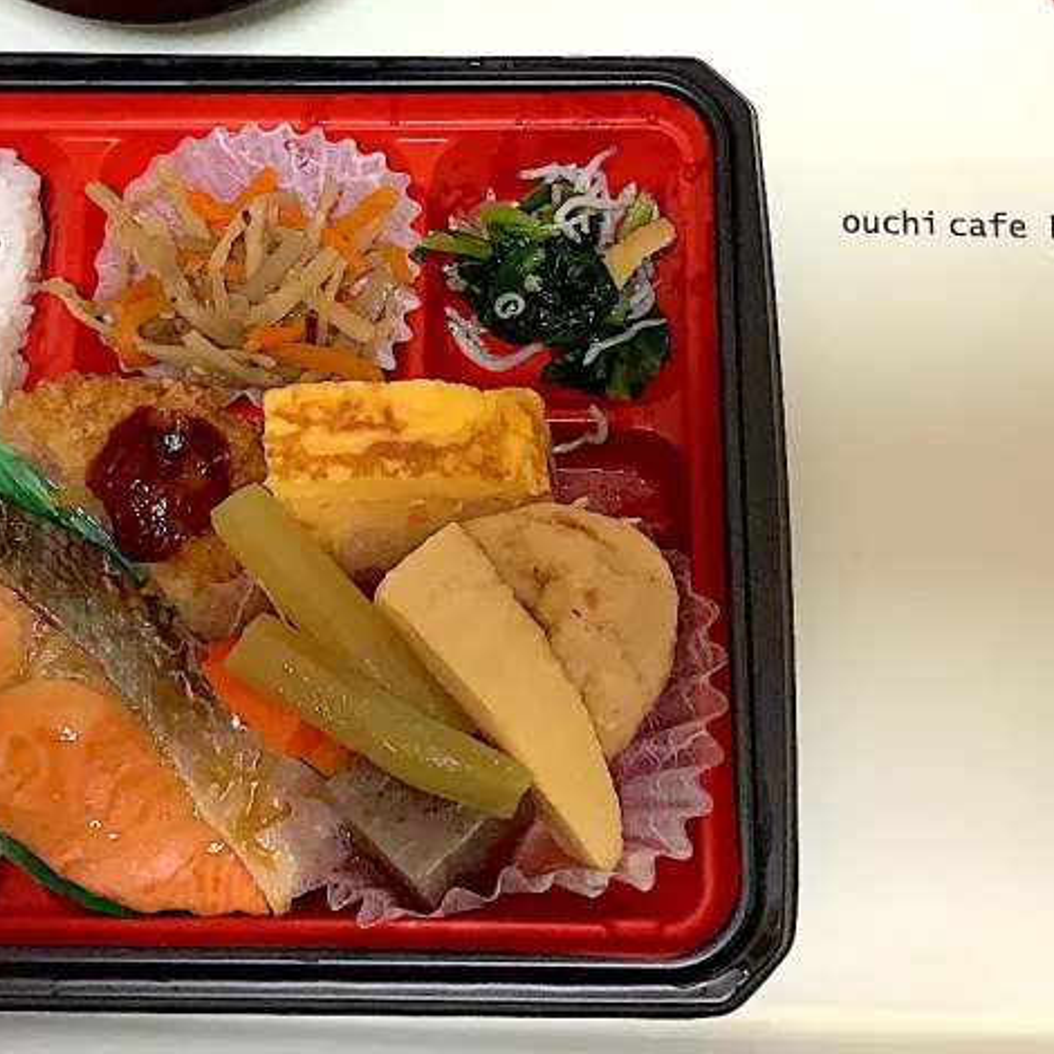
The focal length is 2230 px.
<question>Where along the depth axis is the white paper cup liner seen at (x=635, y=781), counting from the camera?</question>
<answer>The camera is 351 millimeters from the white paper cup liner seen at (x=635, y=781).</answer>
